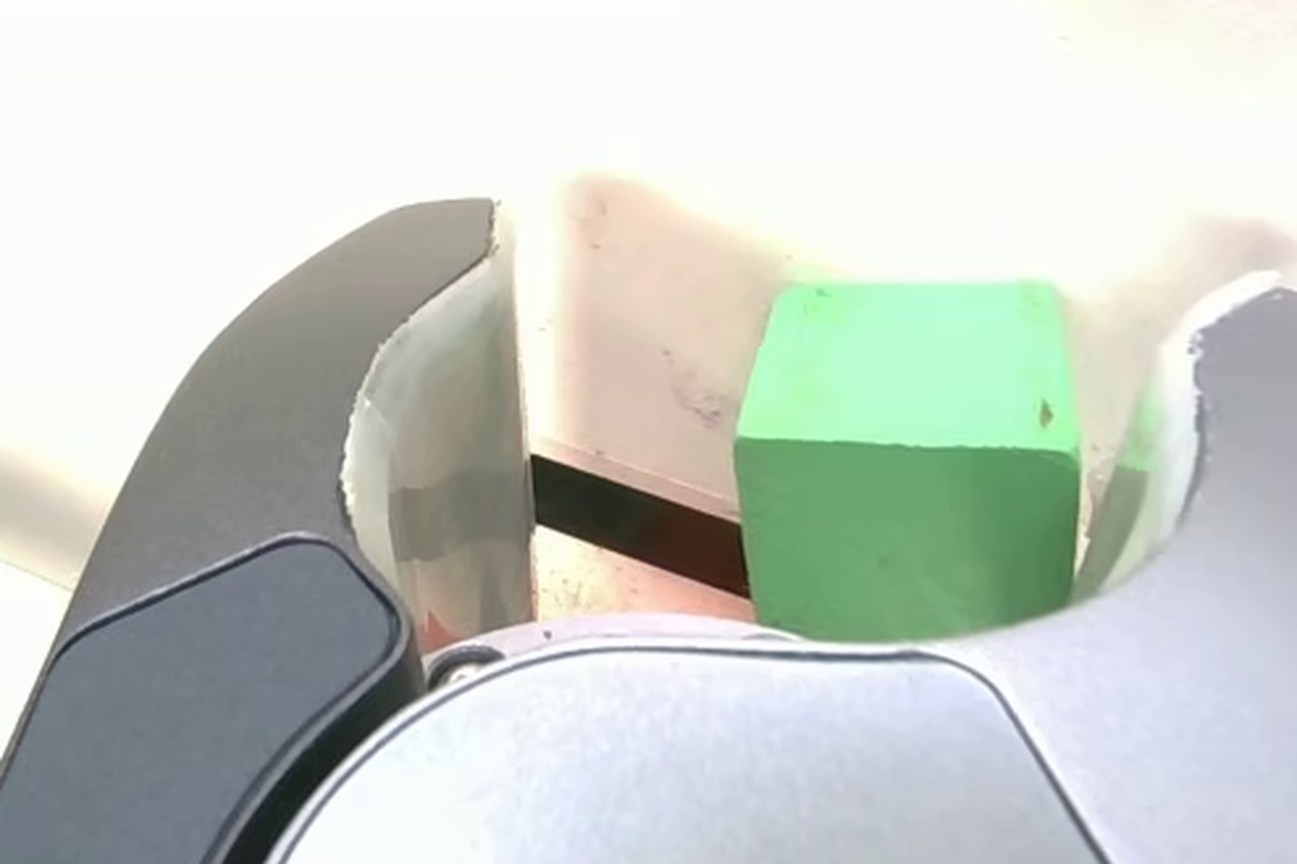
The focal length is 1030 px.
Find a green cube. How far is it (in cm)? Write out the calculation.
Location: (907, 447)
Opposite edges: (736, 462), (1077, 462)
Span in the image = 1077 - 736 = 341 px
Actual span ≈ 3.9 cm
Distance from the camera = focal length * actual span / span in the image = 1030 * 3.9 / 341 = 11.8 cm
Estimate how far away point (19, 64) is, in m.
0.196
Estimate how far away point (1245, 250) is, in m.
0.135
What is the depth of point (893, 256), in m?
0.153
